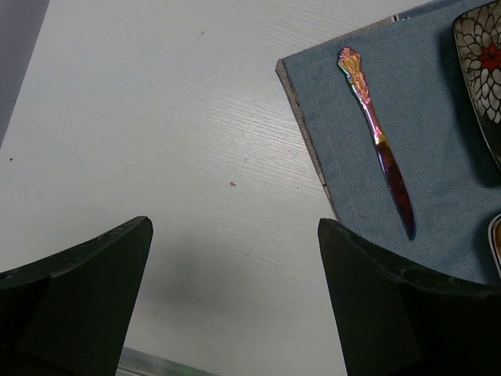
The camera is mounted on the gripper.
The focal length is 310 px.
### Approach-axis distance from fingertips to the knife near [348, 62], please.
24.6 centimetres.

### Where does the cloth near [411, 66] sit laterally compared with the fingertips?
Right 19.2 centimetres.

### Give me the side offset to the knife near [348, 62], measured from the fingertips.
Right 12.0 centimetres.

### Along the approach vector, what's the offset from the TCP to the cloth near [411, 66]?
24.5 centimetres.

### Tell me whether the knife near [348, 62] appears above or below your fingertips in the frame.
Above.

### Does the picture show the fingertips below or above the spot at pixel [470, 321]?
Above.

